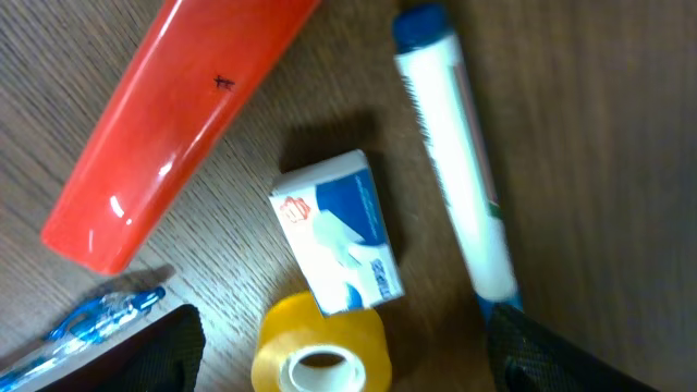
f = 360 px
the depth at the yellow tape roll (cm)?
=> Roughly 12.6 centimeters
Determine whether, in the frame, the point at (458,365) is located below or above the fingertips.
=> Below
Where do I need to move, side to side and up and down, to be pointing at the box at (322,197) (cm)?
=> Left: 0.7 centimeters, up: 2.6 centimeters
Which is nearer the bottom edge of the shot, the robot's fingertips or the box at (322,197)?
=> The robot's fingertips
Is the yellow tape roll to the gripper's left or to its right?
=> Left
